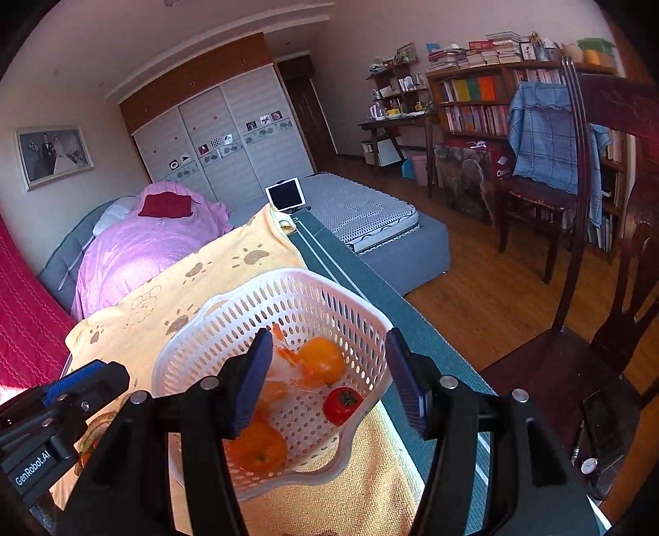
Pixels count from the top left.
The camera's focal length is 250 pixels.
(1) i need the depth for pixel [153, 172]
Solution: 294.2 centimeters
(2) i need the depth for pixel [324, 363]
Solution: 18.0 centimeters
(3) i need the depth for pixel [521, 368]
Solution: 33.7 centimeters
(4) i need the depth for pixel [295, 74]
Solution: 399.1 centimeters
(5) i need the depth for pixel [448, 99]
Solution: 159.6 centimeters
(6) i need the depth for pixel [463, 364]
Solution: 17.5 centimeters
